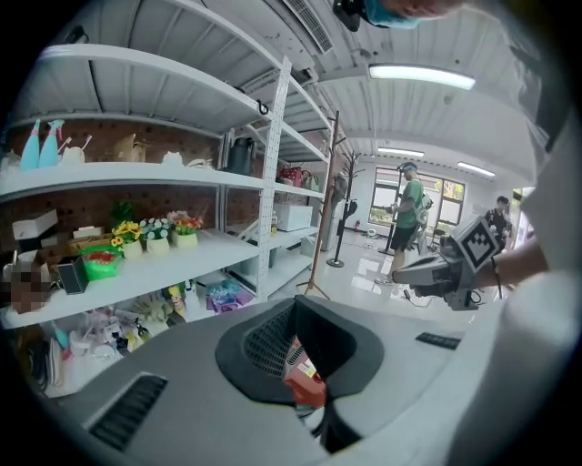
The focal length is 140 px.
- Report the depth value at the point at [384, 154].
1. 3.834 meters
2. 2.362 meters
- 1
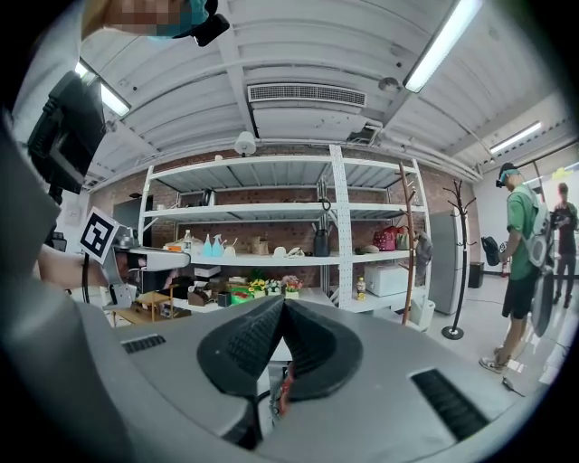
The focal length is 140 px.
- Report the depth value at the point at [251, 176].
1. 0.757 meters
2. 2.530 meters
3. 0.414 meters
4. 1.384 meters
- 4
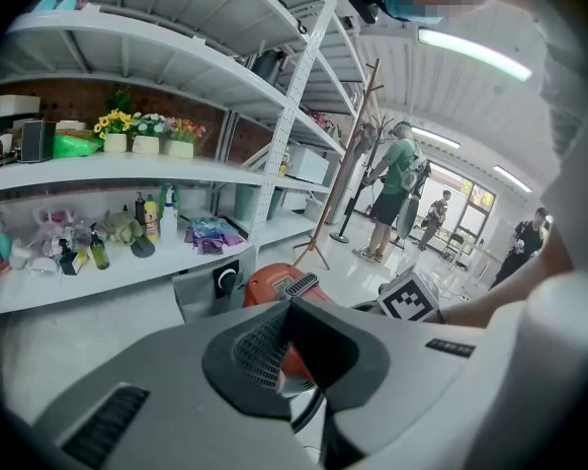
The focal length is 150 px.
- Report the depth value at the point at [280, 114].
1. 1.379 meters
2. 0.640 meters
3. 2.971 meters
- 2
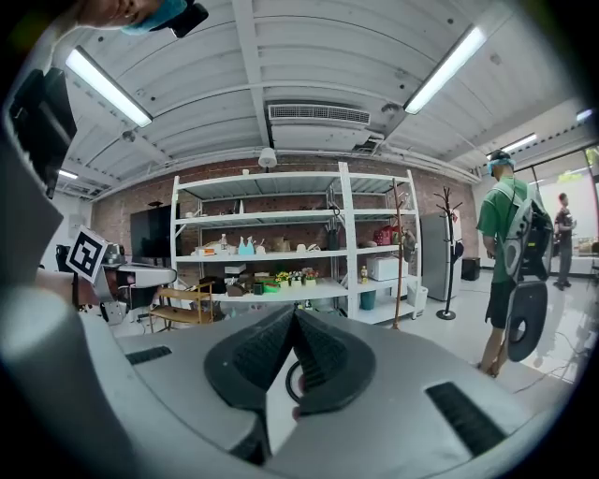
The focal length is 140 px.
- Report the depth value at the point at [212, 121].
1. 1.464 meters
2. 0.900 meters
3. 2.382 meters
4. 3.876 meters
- 1
